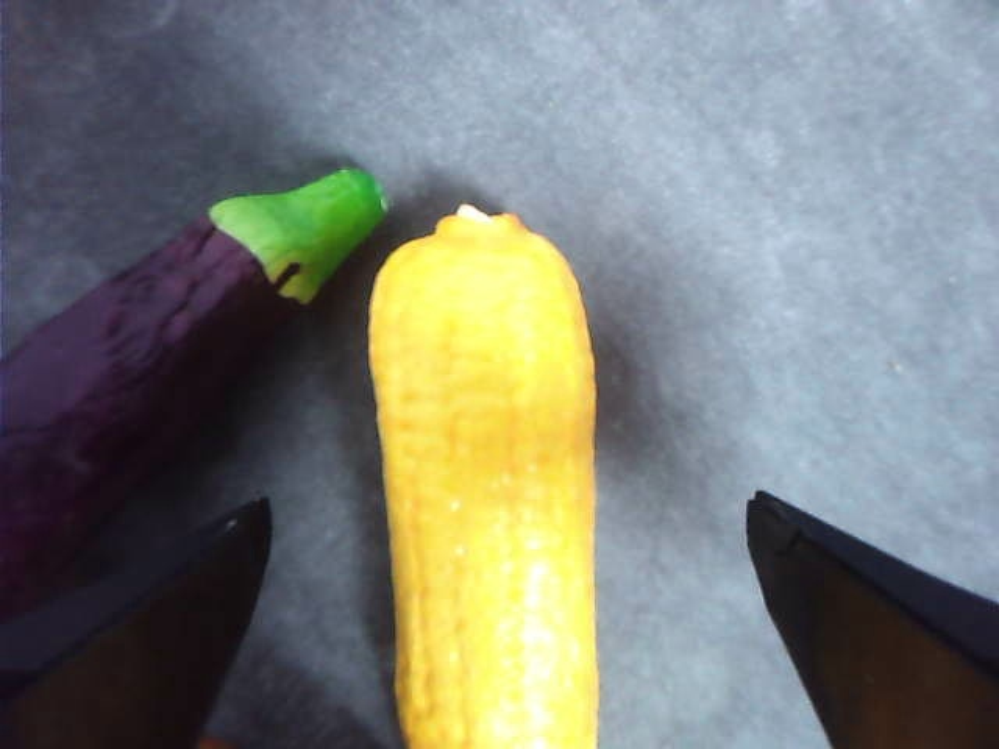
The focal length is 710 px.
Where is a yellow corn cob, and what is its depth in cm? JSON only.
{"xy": [487, 484], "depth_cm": 12.6}
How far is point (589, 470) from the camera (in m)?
0.137
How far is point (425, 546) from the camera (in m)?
0.128
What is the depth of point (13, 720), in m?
0.071
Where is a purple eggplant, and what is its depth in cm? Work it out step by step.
Position in the image: (141, 361)
Edges: (77, 299), (205, 414)
Size in the image = √((205 − 77)² + (414 − 299)²) = 172 px
Real size ≈ 3.2 cm
Depth = focal length × real size ÷ size in the image = 710 × 3.2 ÷ 172 = 13.2 cm
